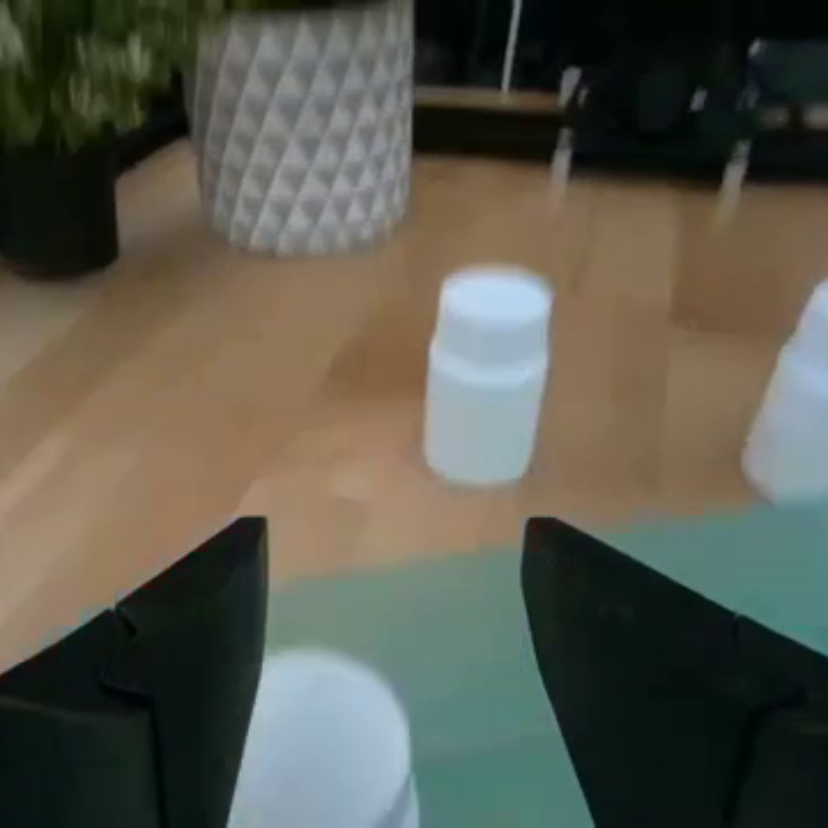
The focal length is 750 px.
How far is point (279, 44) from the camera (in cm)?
35.5
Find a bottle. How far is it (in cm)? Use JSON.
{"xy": [491, 341], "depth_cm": 23.3}
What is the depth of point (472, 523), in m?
0.255
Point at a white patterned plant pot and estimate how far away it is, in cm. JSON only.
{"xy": [302, 79], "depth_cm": 36.5}
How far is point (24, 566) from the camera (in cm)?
24.8
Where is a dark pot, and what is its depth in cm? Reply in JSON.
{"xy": [40, 192], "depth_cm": 37.4}
